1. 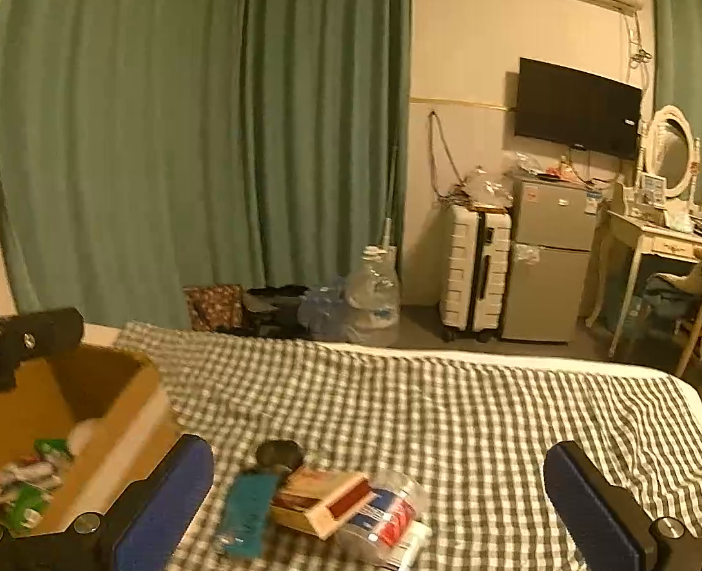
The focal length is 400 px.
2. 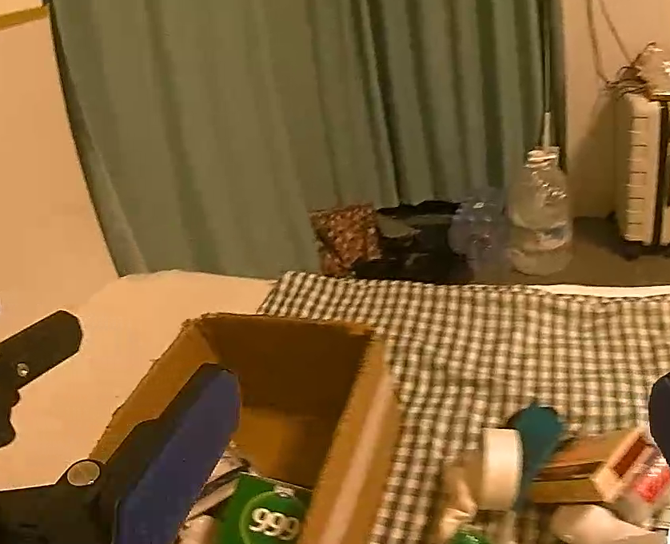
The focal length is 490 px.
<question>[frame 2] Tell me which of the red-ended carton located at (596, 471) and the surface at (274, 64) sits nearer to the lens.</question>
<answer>The red-ended carton located at (596, 471)</answer>
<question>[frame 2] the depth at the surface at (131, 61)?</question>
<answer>1.00 m</answer>
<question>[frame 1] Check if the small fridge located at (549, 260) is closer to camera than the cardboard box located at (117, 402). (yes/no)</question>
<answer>No</answer>
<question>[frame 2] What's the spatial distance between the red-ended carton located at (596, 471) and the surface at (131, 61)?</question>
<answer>1.14 m</answer>
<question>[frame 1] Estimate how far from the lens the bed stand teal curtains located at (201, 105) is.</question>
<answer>1.68 m</answer>
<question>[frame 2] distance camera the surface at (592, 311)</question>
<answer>0.59 m</answer>
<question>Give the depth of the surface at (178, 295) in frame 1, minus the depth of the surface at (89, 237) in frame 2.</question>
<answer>0.69 m</answer>
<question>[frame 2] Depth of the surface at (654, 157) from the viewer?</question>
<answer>1.45 m</answer>
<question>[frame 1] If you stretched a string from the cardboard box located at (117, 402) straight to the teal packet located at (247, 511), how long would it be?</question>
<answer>0.17 m</answer>
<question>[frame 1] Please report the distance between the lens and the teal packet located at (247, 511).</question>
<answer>0.35 m</answer>
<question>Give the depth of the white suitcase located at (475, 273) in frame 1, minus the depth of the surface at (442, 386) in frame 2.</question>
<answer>1.18 m</answer>
